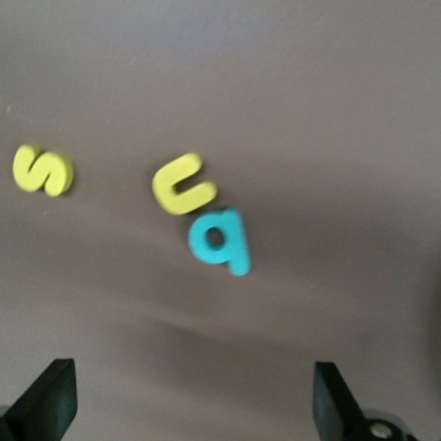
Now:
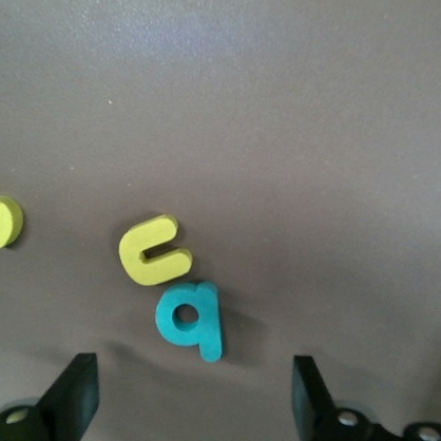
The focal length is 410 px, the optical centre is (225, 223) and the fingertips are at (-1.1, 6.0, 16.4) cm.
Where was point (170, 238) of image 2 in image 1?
[195, 171]
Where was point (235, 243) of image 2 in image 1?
[252, 171]
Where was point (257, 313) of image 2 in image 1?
[278, 231]
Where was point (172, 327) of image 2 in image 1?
[204, 248]
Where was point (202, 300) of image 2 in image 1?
[228, 223]
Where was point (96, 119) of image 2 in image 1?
[122, 79]
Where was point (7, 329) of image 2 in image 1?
[71, 264]
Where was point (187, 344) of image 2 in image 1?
[217, 261]
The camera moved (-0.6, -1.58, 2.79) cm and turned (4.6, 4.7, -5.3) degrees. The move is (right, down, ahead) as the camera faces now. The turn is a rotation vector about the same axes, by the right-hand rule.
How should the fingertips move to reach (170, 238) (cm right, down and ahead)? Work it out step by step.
Match in image 1: (195, 171)
Lens distortion: small
Without the rotation = (195, 171) rotated by (-4.6, -4.7, 5.3) degrees = (165, 200)
Parallax in y = 200 - 238 = -38 px
Pixels from centre = 200 - 223 = -23 px
Depth = (focal length * move down - pixels from centre * move ahead) / parallax = (410 * (-1.58) - (-23) * 2.79) / (-38) = (-647.8 - (-64.17)) / (-38) = -583.63 / (-38) = 15.4 cm
Right of the camera = (x - centre x) * depth / focal length = (170 - 225) * 15.4 / 410 = -2.1 cm
Down from the camera = (y - centre y) * depth / focal length = (238 - 223) * 15.4 / 410 = 0.6 cm
Offset = (right, down, depth) - fingertips = (-2.1, 0.6, 15.4) - (-1.1, 6.0, 16.4) = (-1.0, -5.4, -1.0) cm
Is that point where the fingertips would close? no
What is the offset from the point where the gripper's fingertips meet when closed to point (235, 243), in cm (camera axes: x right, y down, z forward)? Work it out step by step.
Match in image 1: (252, 171)
Lens distortion: small
Without the rotation = (252, 171) rotated by (-4.6, -4.7, 5.3) degrees = (221, 205)
Parallax in y = 205 - 243 = -38 px
Pixels from centre = 205 - 223 = -18 px
Depth = (focal length * move down - pixels from centre * move ahead) / parallax = (410 * (-1.58) - (-18) * 2.79) / (-38) = (-647.8 - (-50.22)) / (-38) = -597.58 / (-38) = 15.7 cm
Right of the camera = (x - centre x) * depth / focal length = (235 - 225) * 15.7 / 410 = 0.4 cm
Down from the camera = (y - centre y) * depth / focal length = (243 - 223) * 15.7 / 410 = 0.8 cm
Offset = (right, down, depth) - fingertips = (0.4, 0.8, 15.7) - (-1.1, 6.0, 16.4) = (1.5, -5.2, -0.7) cm
Is that point where the fingertips would close? no
